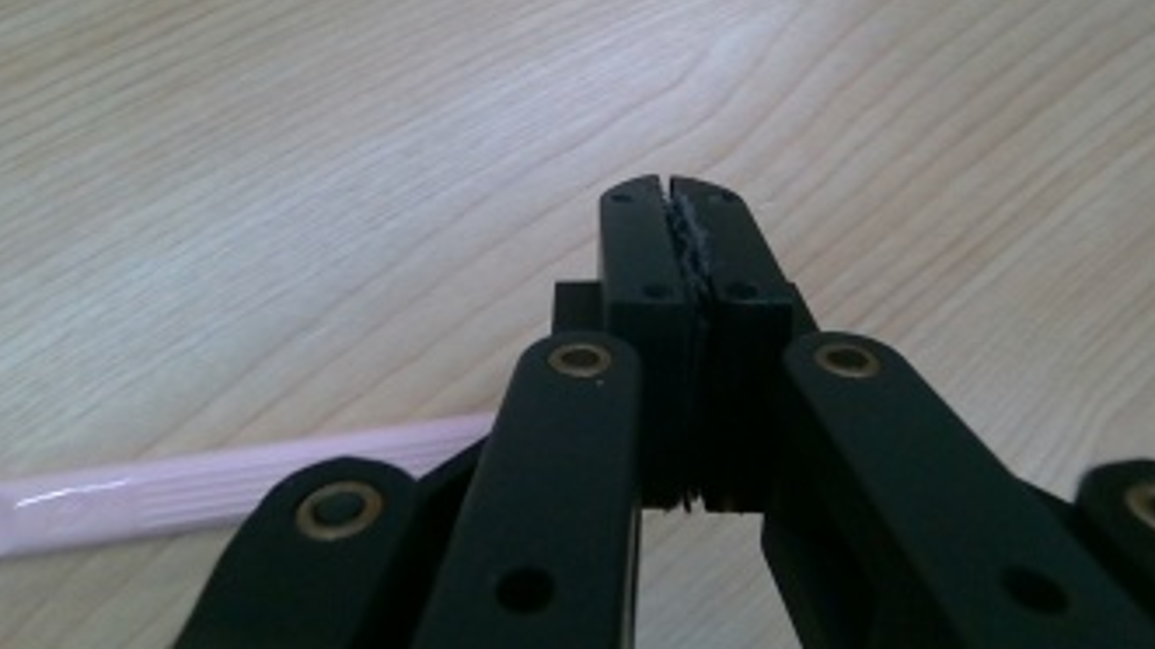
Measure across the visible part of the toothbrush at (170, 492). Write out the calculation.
Physical size: about 1.2 cm
Opposite edges: (166, 461), (176, 530)
Size in pixels = sqrt((176 - 166)^2 + (530 - 461)^2) = 70 px
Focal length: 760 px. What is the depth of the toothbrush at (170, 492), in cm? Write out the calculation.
Distance = focal length * physical size / size in pixels = 760 * 1.2 / 70 = 13.0 cm
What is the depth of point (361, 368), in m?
0.140
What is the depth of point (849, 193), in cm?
16.7
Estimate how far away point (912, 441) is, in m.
0.063
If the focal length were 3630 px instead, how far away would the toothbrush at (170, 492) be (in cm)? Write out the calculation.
Distance = focal length * physical size / size in pixels = 3630 * 1.2 / 70 = 62.2 cm
